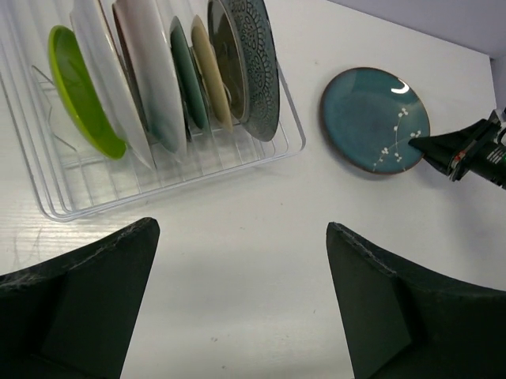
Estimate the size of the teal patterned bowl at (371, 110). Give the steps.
Actual size ≈ 21.7 cm
Opposite edges: (341, 74), (410, 167)
Size in pixels = √((410 - 341)² + (167 - 74)²) = 116 px
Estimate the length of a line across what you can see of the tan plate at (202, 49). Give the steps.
Actual size ≈ 13.8 cm
Opposite edges: (193, 20), (228, 130)
Size in pixels = √((228 - 193)² + (130 - 20)²) = 115 px
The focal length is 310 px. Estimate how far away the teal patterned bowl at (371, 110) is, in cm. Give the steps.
Distance = focal length · actual size / size in pixels = 310 · 21.7 / 116 = 58.0 cm
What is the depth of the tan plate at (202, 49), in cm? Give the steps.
Distance = focal length · actual size / size in pixels = 310 · 13.8 / 115 = 37.2 cm
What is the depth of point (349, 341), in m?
0.113
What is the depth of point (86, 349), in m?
0.089
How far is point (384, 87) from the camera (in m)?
0.604
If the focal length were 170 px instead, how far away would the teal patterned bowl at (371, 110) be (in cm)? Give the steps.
Distance = focal length · actual size / size in pixels = 170 · 21.7 / 116 = 31.8 cm
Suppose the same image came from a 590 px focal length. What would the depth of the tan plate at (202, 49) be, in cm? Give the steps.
Distance = focal length · actual size / size in pixels = 590 · 13.8 / 115 = 70.8 cm
